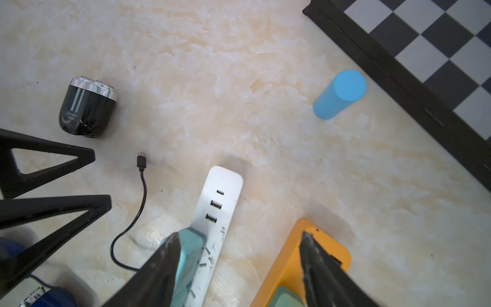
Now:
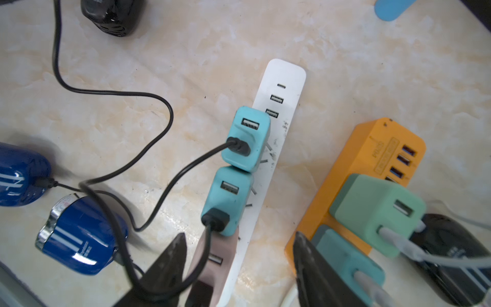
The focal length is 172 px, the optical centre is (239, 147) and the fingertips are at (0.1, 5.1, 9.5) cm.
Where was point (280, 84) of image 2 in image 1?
[219, 190]
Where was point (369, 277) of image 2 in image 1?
out of view
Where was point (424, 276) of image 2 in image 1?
out of view
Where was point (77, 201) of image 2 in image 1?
[44, 295]
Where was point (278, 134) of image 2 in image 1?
[216, 239]
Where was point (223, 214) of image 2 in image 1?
out of view
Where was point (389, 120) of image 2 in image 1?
[316, 229]
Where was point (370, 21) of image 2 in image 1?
[310, 119]
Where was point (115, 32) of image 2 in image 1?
[87, 136]
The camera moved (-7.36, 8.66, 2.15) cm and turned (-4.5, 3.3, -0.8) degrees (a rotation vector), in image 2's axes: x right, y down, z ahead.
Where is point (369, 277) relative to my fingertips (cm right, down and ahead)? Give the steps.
Same point in image 1: out of view, so can't triangulate
Depth ≈ 10.1 cm
Right of the camera ≈ 7.7 cm
Down from the camera ≈ 7.2 cm
Offset = (right, down, depth) − fingertips = (7.7, 7.2, 10.1) − (0.1, 5.1, 9.5) = (7.6, 2.1, 0.6) cm
Would the fingertips close on that exact spot? no
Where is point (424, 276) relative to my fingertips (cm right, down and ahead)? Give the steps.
Same point in image 1: out of view, so can't triangulate
Depth ≈ 16.9 cm
Right of the camera ≈ 18.2 cm
Down from the camera ≈ 11.9 cm
Offset = (right, down, depth) − fingertips = (18.2, 11.9, 16.9) − (0.1, 5.1, 9.5) = (18.1, 6.8, 7.4) cm
Would the fingertips close on that exact spot? no
